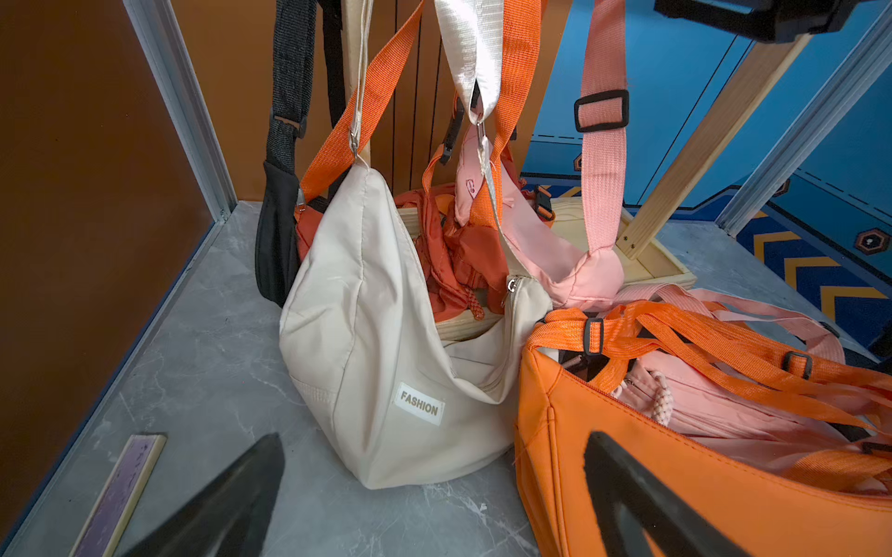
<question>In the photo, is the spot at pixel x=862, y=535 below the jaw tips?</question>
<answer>Yes</answer>
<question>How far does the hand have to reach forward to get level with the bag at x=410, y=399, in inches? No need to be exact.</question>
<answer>About 7 in</answer>
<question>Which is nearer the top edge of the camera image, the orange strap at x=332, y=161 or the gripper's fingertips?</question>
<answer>The orange strap at x=332, y=161</answer>
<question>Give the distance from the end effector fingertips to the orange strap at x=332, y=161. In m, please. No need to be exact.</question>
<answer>About 0.27 m</answer>
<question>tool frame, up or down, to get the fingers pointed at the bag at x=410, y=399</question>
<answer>Down</answer>
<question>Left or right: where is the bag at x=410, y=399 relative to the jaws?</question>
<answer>Left</answer>
